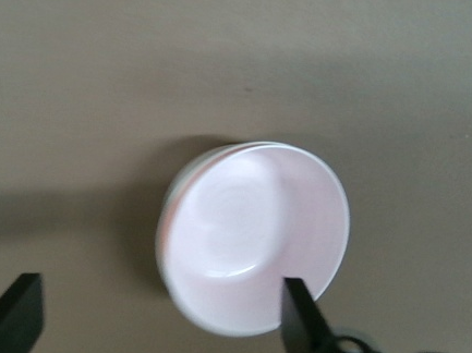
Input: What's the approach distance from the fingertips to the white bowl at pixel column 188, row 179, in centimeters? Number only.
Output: 8.6
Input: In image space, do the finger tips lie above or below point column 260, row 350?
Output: above
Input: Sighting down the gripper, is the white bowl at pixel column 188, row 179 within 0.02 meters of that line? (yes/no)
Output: no
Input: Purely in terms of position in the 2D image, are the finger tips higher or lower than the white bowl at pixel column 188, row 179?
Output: lower
